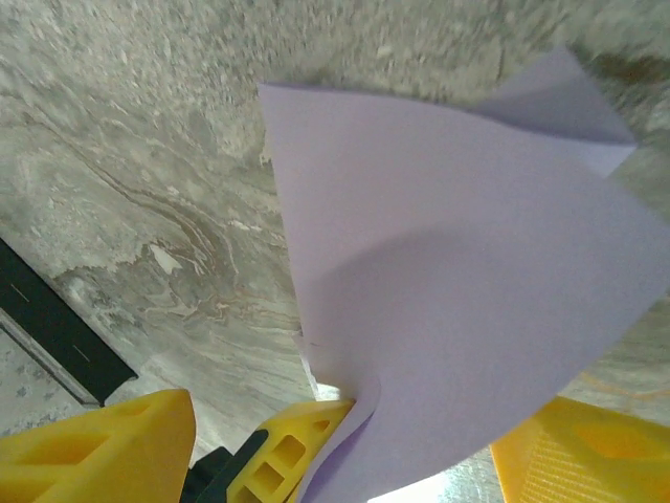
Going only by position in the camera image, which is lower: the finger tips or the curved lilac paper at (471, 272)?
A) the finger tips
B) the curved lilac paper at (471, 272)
A) the finger tips
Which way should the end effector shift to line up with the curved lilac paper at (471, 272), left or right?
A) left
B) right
B) right
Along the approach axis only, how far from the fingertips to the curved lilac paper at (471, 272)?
1.4 cm
